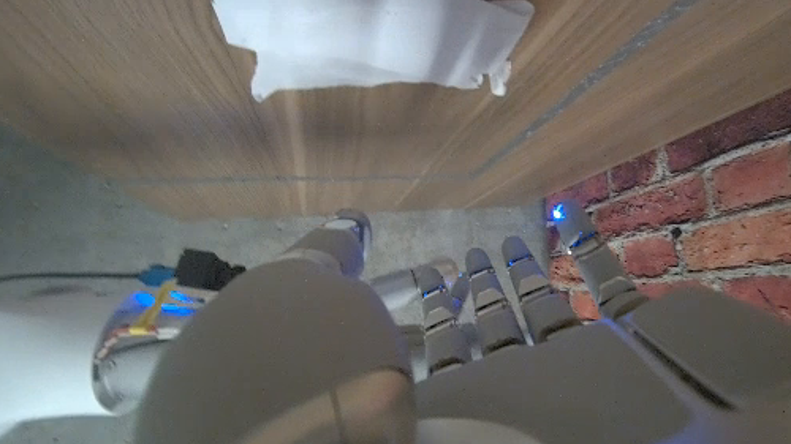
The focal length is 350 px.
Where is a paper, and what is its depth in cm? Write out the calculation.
Position in the image: (367, 35)
Edges: (225, 36), (521, 36)
Span in pixels = 521 − 225 = 296 px
True span ≈ 19.4 cm
Depth = focal length × true span / span in pixels = 350 × 19.4 / 296 = 22.9 cm
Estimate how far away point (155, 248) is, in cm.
63.1
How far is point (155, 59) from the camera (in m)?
0.231
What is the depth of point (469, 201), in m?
0.737
